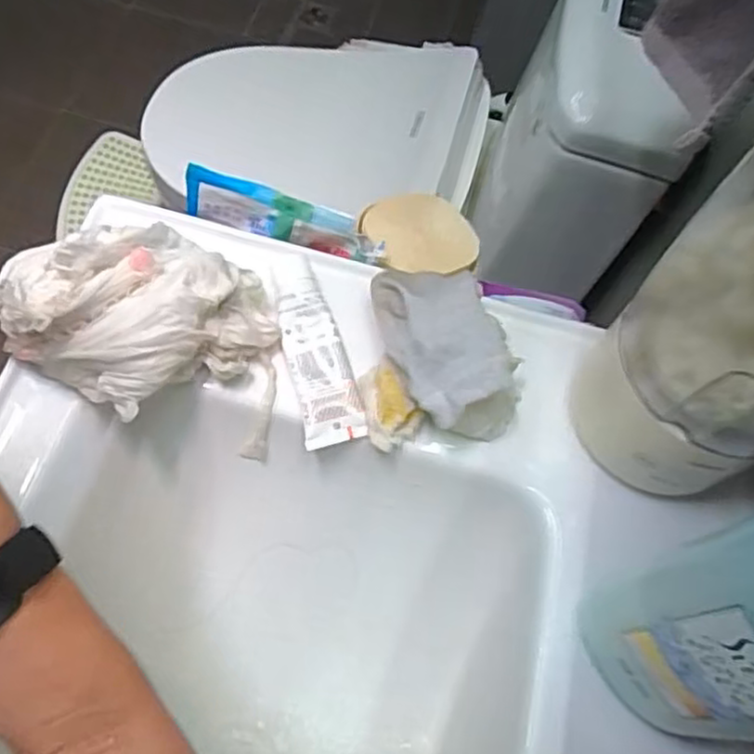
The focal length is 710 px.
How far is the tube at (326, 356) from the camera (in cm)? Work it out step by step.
Edges: (291, 259), (339, 445)
Real size ≈ 13.1 cm
Apparent size = sqrt((339 - 291)^2 + (445 - 259)^2) = 192 px
Distance from the camera = focal length * real size / apparent size = 710 * 13.1 / 192 = 48.4 cm
